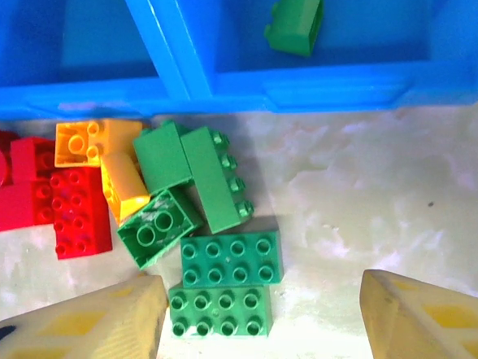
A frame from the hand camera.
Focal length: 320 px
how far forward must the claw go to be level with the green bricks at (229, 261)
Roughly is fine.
3 in.
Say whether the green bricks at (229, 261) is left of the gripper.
yes
